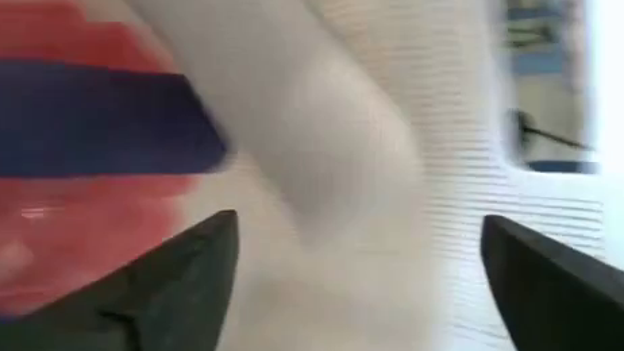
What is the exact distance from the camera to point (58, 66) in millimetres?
146

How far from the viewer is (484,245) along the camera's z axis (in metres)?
0.106

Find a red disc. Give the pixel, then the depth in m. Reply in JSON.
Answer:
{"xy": [20, 205], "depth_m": 0.157}

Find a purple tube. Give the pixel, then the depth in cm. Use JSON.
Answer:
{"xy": [69, 116], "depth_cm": 14.5}

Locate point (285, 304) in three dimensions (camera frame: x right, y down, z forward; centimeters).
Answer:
(-1.6, 8.1, 27.9)

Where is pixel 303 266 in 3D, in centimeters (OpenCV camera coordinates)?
(-0.5, 5.8, 28.3)

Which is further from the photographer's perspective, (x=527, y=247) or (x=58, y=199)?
(x=58, y=199)

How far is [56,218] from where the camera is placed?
16.7 centimetres

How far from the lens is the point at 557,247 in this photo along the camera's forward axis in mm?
84

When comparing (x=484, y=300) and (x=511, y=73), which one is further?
(x=484, y=300)

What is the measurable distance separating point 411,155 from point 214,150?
0.287 feet

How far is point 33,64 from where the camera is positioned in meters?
0.141

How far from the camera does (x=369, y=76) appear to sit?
0.629 ft

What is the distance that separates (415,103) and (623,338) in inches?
5.26

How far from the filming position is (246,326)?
26.7cm

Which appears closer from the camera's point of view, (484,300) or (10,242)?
(10,242)

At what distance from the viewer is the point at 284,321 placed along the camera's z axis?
10.55 inches

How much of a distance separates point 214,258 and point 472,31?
0.125m
